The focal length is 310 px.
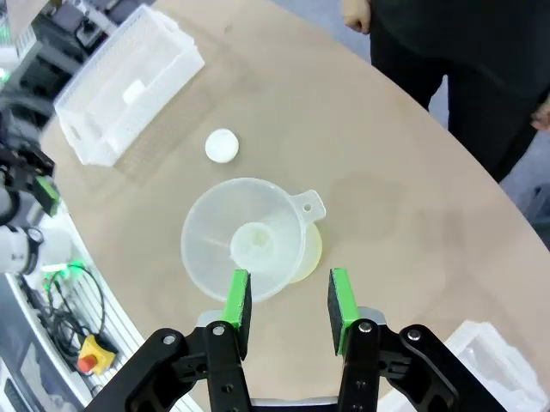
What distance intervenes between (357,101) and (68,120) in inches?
21.69

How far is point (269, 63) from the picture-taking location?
1.618 ft

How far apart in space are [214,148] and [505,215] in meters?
0.471

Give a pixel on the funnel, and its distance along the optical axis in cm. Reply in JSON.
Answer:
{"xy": [246, 238], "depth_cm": 29.3}

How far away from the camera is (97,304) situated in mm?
675

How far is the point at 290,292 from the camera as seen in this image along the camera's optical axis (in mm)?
441

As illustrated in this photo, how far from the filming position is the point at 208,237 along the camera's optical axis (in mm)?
269

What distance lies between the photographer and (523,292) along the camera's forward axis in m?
0.362

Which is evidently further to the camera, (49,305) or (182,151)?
(49,305)

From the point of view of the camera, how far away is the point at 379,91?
0.448 meters

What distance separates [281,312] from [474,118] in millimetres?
502

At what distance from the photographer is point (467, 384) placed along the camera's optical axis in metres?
0.069

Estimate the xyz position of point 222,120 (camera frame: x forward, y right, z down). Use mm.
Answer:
(498, -91, -146)

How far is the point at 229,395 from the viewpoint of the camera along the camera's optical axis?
7.6 centimetres

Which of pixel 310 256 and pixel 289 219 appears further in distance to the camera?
pixel 310 256

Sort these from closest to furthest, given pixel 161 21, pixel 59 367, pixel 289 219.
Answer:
pixel 289 219
pixel 161 21
pixel 59 367

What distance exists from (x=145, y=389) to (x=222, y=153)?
1.414 ft

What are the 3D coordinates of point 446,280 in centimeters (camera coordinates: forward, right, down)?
(39.5, 24.3, 10.3)

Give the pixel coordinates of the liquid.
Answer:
(313, 251)
